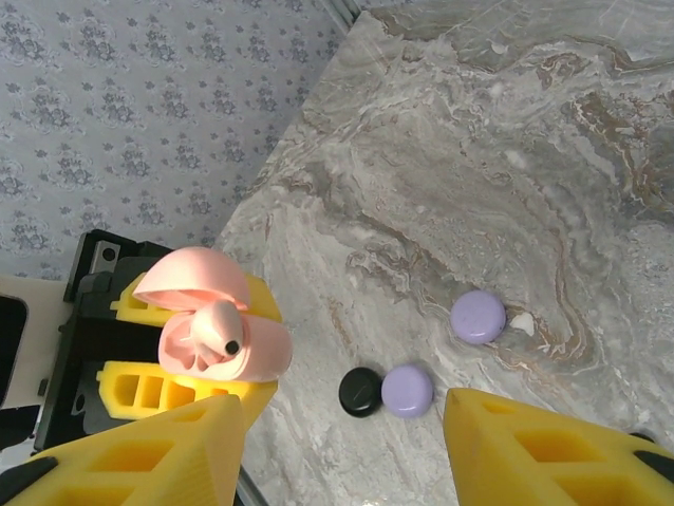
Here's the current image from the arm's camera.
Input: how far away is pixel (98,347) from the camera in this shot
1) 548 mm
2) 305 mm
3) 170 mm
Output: 3
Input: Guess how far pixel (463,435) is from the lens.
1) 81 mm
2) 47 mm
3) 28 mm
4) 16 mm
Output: 1
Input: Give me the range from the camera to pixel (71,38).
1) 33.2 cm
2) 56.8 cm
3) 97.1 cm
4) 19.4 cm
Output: 2
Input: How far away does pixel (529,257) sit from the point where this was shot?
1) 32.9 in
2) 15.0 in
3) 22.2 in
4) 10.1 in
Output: 2
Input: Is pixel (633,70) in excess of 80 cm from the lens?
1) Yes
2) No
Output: 2
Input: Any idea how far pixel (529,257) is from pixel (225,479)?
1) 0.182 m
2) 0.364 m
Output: 2
